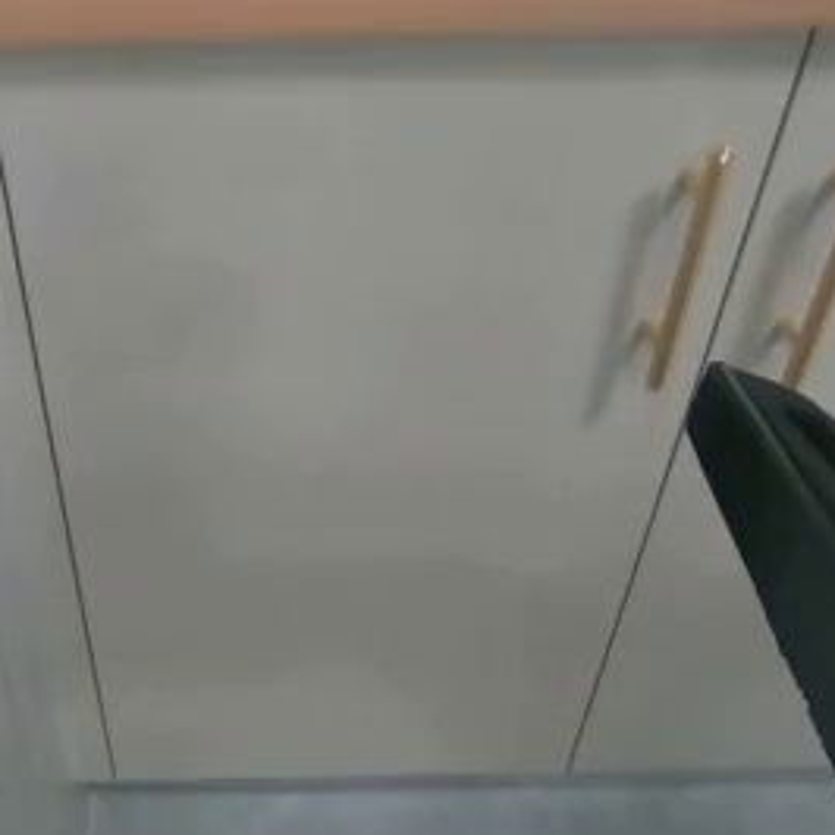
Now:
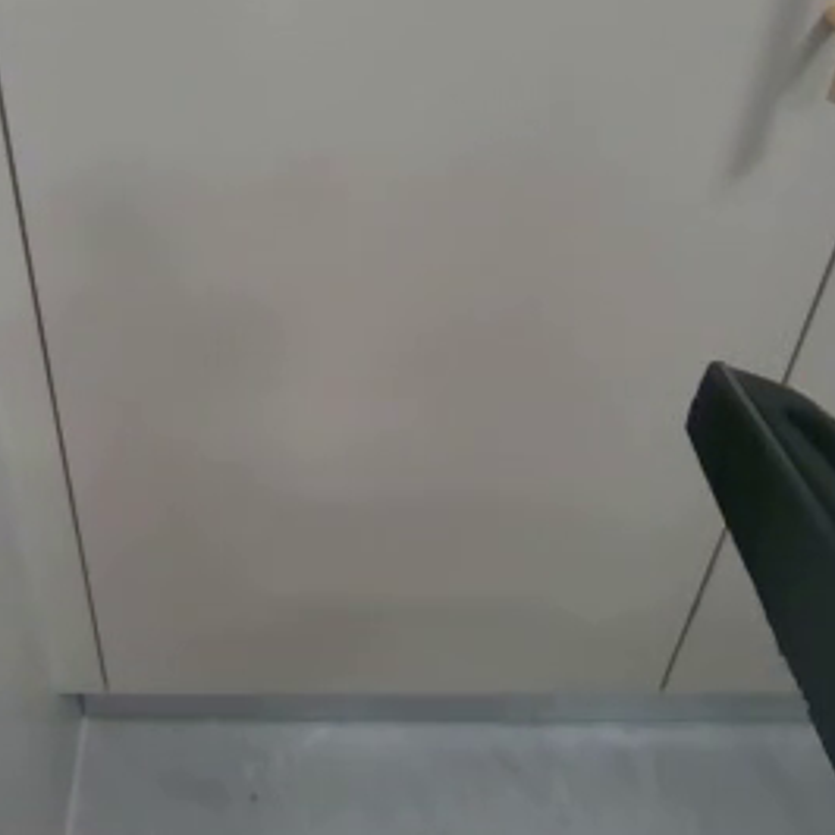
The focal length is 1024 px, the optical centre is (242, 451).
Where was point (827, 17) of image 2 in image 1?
[643, 324]
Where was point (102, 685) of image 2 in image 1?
[109, 773]
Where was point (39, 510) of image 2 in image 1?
[61, 656]
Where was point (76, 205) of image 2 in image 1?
[92, 458]
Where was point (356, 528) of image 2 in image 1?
[312, 662]
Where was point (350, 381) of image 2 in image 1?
[302, 563]
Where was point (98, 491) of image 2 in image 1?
[108, 642]
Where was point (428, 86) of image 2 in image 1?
[351, 378]
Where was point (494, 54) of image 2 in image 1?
[398, 357]
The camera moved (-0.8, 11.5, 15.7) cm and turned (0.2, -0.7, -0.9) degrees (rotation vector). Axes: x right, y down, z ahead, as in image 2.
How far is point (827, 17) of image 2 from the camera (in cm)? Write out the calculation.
Same point in image 1: (643, 324)
Lens distortion: too large to triangulate
Estimated depth ≈ 42.0 cm
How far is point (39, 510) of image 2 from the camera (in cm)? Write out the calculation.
Same point in image 1: (61, 656)
Lens distortion: small
Corrected for the turn = (61, 656) rotated by (-0.2, 0.7, 0.9) degrees = (71, 657)
Parallax in y = 657 - 510 = 147 px
Pixels from centre = 657 - 451 = 206 px
Depth = (focal length × move down - pixels from centre × move ahead) / parallax = (1024 × 11.5 - 206 × 15.7) / 147 = (11776 - 3234.2) / 147 = 8541.8 / 147 = 58.1 cm
